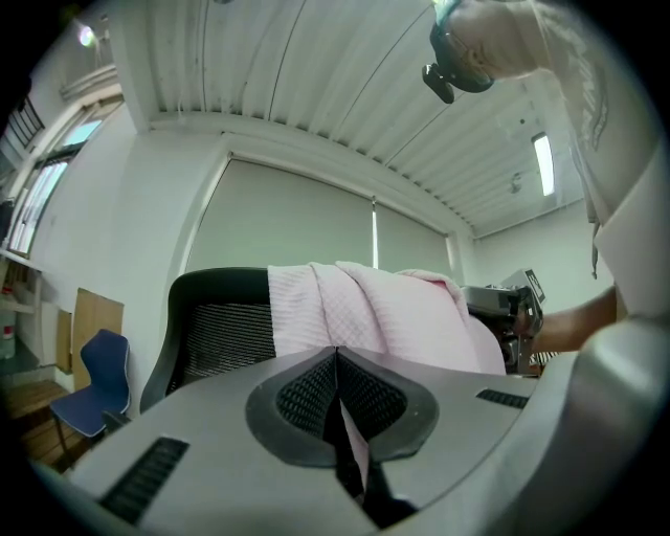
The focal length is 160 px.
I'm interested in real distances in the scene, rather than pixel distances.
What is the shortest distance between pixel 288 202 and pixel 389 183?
4.268ft

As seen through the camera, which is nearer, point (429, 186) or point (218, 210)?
point (218, 210)

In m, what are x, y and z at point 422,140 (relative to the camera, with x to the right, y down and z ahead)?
(0.968, -1.443, 1.352)

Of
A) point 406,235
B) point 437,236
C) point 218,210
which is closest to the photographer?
point 218,210

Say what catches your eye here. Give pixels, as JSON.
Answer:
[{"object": "garment", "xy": [366, 309]}]

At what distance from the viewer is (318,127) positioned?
1.344 meters

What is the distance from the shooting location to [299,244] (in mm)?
1432

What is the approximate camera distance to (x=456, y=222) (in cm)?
252.6

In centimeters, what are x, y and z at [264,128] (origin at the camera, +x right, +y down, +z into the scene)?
(-73.6, -144.6, 121.4)

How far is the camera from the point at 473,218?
2513 mm

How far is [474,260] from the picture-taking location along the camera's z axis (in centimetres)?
265.1

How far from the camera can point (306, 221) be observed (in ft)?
4.946

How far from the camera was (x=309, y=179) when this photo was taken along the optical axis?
64.27 inches

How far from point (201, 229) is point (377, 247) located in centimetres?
178.6

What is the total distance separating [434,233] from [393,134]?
1788 millimetres

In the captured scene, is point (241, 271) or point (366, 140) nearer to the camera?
point (241, 271)

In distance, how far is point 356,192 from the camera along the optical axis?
1852mm

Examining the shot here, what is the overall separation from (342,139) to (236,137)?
1.144 meters
